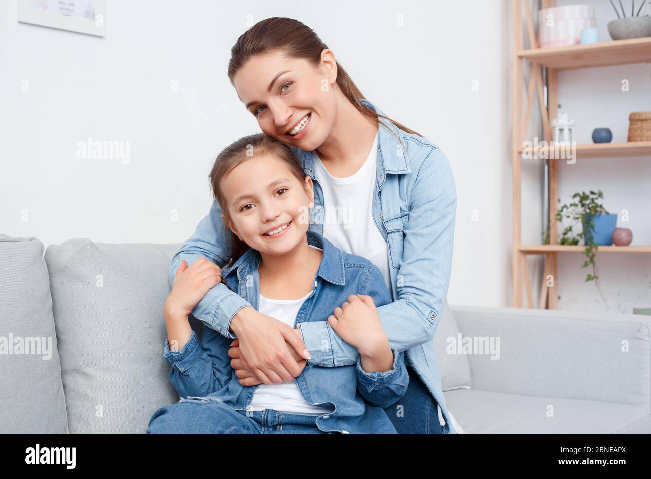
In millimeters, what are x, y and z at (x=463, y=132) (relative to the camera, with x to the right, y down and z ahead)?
(637, -496, 3061)

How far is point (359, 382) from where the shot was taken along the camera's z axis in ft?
3.77

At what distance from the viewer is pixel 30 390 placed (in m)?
1.13

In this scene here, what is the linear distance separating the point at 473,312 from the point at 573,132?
154 cm

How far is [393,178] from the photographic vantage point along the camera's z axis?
50.3 inches

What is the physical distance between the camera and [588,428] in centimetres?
158

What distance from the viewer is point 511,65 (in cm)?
326

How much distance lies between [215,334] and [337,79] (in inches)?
22.3

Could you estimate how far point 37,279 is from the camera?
119 cm

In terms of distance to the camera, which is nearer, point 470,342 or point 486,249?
point 470,342

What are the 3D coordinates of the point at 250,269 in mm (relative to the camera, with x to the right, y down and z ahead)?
(-142, 57, 1262)

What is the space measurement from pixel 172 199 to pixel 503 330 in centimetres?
111

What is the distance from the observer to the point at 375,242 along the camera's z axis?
129 centimetres

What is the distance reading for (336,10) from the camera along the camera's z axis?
109 inches

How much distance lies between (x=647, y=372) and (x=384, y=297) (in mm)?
1002

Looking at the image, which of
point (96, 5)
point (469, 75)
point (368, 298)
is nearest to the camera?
point (368, 298)

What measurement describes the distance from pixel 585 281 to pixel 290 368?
269cm

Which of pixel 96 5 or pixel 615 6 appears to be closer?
pixel 96 5

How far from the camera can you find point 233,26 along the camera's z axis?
2350 mm

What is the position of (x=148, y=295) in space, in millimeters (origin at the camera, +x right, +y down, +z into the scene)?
(-350, 112, 1316)

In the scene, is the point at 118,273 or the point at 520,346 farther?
the point at 520,346

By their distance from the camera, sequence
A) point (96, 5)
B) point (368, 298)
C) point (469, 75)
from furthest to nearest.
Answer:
point (469, 75)
point (96, 5)
point (368, 298)

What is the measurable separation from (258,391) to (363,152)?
0.51 m
